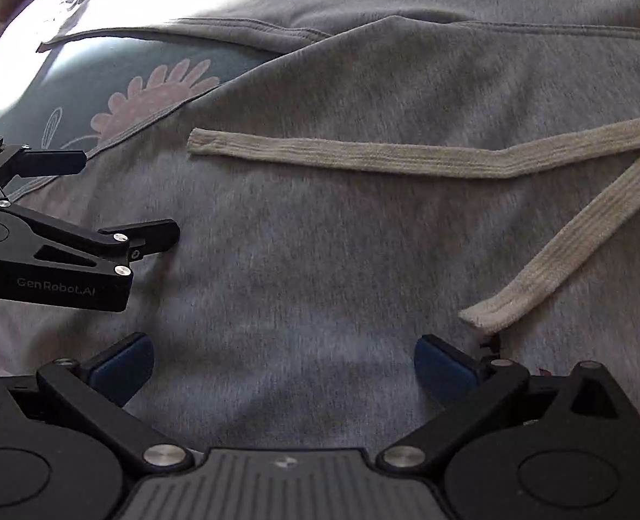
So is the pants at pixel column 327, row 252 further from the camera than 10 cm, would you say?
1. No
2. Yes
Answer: 2
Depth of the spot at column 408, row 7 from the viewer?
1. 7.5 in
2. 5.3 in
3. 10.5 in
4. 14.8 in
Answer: 1
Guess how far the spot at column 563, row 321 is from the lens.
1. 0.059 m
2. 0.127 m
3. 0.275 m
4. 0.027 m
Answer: 2
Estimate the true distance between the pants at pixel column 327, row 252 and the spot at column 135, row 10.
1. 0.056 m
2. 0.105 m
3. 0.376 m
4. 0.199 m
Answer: 3
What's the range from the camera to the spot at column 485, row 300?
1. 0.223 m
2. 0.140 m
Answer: 2
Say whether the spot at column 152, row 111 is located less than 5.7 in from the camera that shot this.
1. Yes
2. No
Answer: 2
